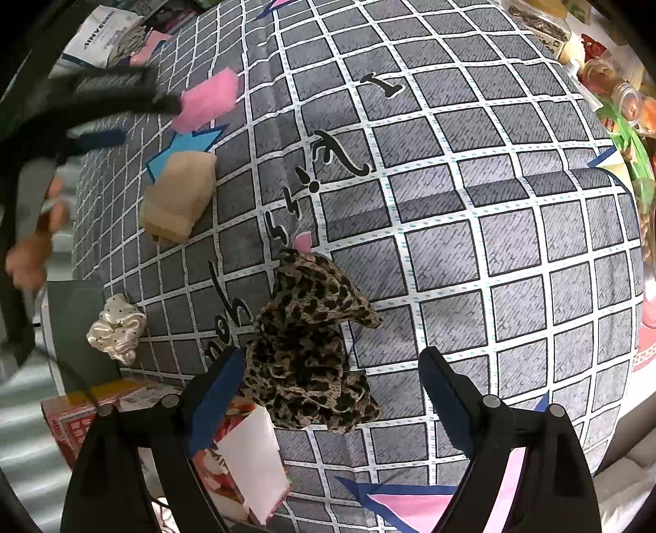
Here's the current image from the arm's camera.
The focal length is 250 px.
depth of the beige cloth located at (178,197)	15 cm
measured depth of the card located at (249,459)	13 cm
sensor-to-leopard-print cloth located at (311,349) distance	12 cm
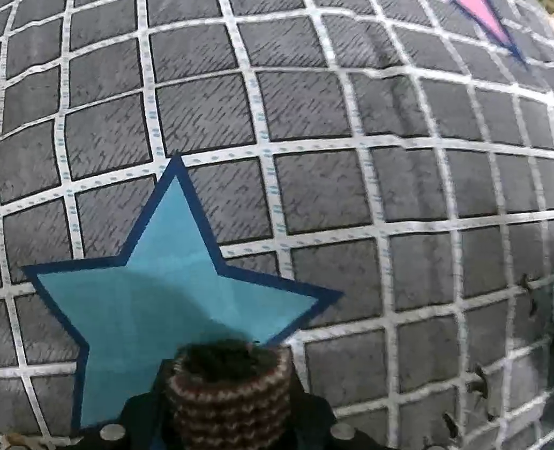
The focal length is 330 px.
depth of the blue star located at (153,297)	12 cm
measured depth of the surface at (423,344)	14 cm
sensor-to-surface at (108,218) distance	12 cm
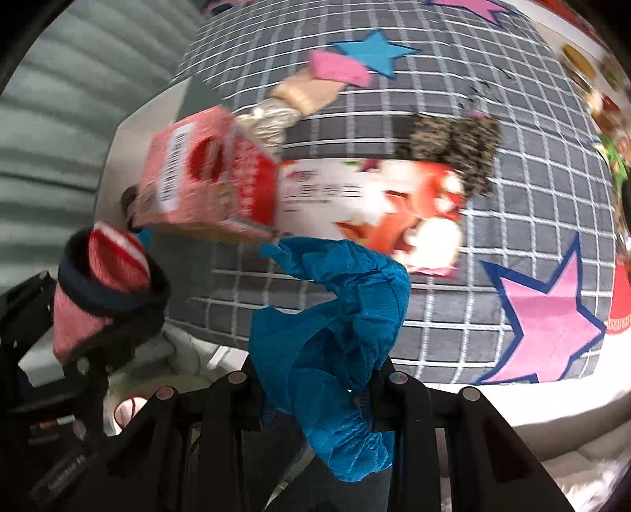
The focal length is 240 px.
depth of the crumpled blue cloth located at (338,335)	8 cm
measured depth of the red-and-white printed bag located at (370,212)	17 cm
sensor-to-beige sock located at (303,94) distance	22 cm
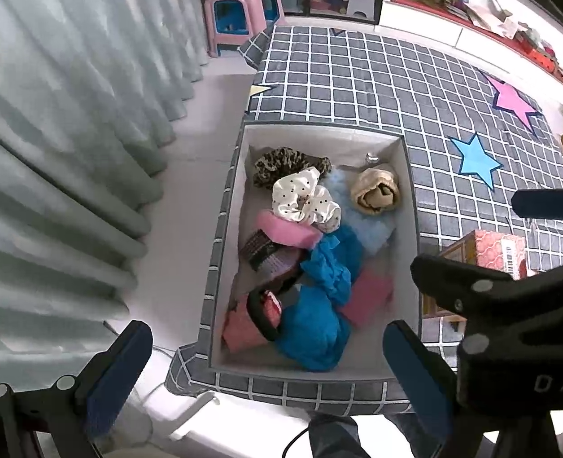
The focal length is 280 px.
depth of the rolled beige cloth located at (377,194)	31 cm
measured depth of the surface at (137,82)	76 cm
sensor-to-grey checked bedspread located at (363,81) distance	47 cm
